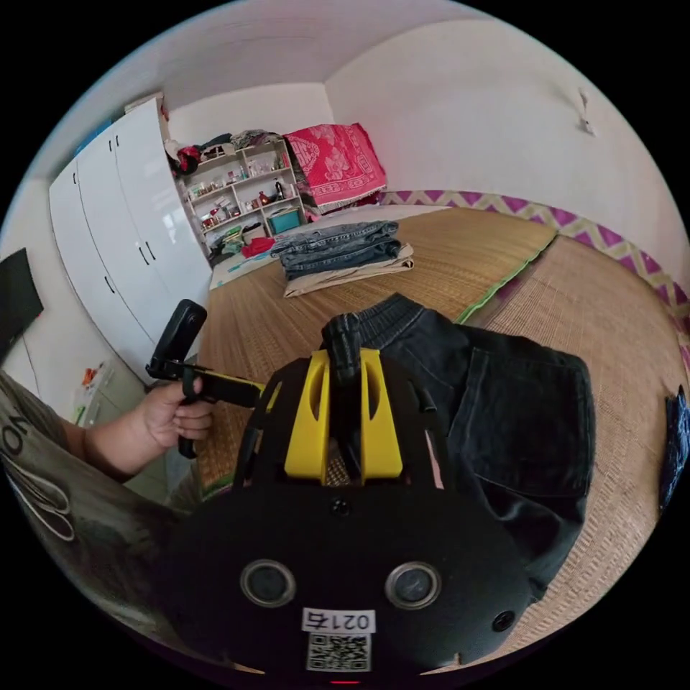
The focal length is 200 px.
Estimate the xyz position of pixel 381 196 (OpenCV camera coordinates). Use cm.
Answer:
(42.1, -194.8, 214.3)

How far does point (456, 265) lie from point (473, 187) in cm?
155.7

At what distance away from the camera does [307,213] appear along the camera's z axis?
205.2 centimetres

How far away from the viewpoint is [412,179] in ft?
5.526

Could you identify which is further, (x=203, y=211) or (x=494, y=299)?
(x=203, y=211)

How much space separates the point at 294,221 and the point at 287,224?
0.294 feet

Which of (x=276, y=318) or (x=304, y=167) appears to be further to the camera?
(x=304, y=167)

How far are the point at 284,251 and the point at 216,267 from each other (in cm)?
141.3

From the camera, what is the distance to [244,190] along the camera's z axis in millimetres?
1763

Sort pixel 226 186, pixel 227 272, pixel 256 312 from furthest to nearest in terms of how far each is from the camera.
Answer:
pixel 226 186, pixel 227 272, pixel 256 312

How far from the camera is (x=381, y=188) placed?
199.3 cm

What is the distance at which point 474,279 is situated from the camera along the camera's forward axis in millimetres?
471

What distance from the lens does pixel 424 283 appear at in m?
0.497

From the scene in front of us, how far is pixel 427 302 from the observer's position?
0.431 m

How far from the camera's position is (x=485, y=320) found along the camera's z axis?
1.176ft

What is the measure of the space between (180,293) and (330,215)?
1.767 meters

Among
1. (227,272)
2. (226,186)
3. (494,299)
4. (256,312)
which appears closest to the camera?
(494,299)

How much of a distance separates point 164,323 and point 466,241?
2489 millimetres

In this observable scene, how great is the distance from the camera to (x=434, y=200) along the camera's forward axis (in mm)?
1638

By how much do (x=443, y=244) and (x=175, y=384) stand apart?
2.999 ft

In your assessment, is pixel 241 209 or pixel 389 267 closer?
pixel 389 267

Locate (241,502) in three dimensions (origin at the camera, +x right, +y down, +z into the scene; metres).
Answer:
(-0.030, 0.043, 0.044)

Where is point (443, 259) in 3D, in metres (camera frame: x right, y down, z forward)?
(0.318, -0.305, 0.598)
